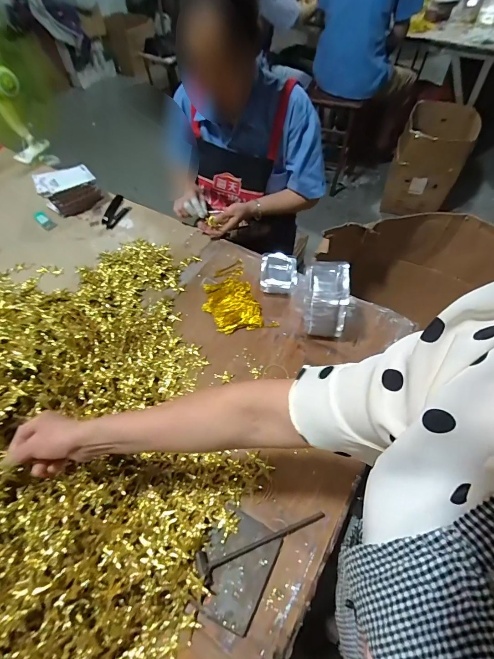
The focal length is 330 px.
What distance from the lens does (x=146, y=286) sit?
0.788 meters

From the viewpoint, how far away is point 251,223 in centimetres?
100.3

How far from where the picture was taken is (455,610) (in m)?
0.173

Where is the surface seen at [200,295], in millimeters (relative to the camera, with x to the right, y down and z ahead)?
(-112, -83, 784)

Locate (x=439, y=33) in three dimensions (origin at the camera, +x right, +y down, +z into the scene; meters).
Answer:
(1.092, -1.675, 1.843)

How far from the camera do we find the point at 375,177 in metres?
2.435

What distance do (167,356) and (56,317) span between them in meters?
0.238

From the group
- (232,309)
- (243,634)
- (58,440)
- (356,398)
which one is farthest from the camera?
(232,309)

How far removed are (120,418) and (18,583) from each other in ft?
0.747

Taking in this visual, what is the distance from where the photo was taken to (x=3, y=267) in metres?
0.861

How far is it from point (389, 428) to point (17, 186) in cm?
115.7

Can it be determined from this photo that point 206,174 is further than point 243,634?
Yes

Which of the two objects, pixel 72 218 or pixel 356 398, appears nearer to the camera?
pixel 356 398

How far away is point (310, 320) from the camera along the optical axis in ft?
2.143

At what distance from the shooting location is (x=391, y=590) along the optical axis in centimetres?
20.0

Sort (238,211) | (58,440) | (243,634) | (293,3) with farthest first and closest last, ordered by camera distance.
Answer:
(293,3) → (238,211) → (243,634) → (58,440)

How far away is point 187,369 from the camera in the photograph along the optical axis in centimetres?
66.9

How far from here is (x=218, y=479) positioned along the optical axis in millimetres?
546

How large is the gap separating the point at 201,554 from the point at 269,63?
276.0cm

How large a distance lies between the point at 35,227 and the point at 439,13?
2558 mm

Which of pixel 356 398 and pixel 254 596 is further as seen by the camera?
pixel 254 596

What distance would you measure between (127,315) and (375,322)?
561 millimetres

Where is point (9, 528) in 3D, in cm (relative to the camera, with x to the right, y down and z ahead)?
(-28.9, 24.2, 39.5)
